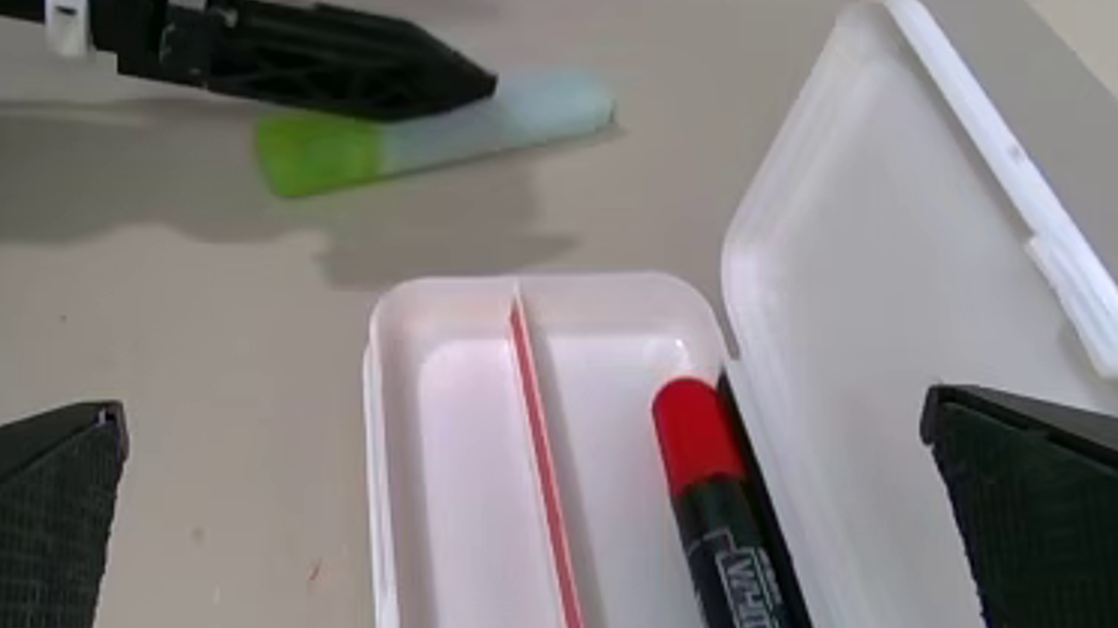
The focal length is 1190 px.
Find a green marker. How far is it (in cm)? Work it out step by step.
Position in the image: (446, 133)
Edge pixels: (260, 162), (612, 100)
Apparent span = sqrt((612 - 260)**2 + (162 - 100)**2) = 357 px
Physical span ~ 11.4 cm
Depth = focal length * physical span / apparent span = 1190 * 11.4 / 357 = 38.0 cm
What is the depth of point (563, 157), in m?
0.370
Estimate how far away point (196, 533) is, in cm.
27.4
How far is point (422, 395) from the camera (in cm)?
29.8
